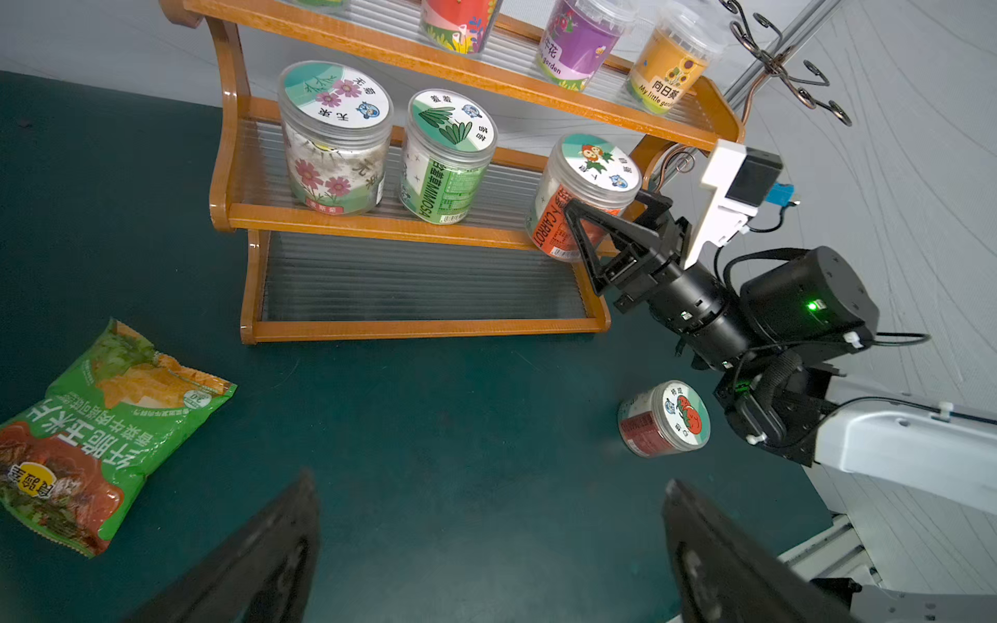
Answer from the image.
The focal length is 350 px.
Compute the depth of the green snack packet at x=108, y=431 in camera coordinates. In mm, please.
Roughly 283 millimeters.

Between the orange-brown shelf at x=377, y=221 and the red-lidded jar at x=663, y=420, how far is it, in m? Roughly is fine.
Roughly 0.41 meters.

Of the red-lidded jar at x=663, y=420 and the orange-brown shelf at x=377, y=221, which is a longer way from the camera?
The red-lidded jar.

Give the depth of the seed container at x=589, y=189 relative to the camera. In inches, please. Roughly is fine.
Roughly 11 inches.

